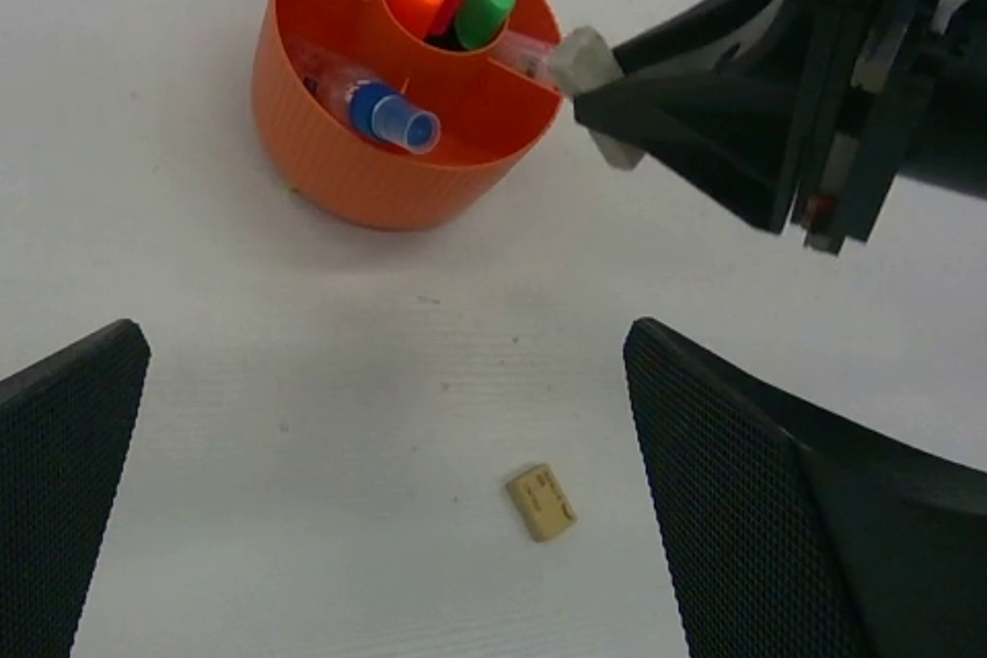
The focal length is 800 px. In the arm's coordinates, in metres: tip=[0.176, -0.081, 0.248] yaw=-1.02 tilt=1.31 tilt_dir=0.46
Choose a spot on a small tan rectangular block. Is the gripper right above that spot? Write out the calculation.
Small tan rectangular block: at (545, 510)
Spot straight below the gripper: (227, 531)
Error right in the image: about 0.153 m
Error up in the image: about 0.013 m
Image right, in the arm's axes = (cos(yaw), sin(yaw)) = (cos(-1.02), sin(-1.02)) = (0.523, -0.852)
Image up, in the arm's axes = (-sin(yaw), cos(yaw)) = (0.852, 0.523)
Move = error right * image right + error up * image up = 0.153 * (0.523, -0.852) + 0.013 * (0.852, 0.523) = (0.091, -0.124) m
Goal = tip + move = (0.176, -0.081) + (0.091, -0.124) = (0.267, -0.205) m
Length of the move = sqrt(0.091^2 + (-0.124)^2) = 0.154 m
Lined up (within 0.02 m)? 0.154 >= 0.02, so no
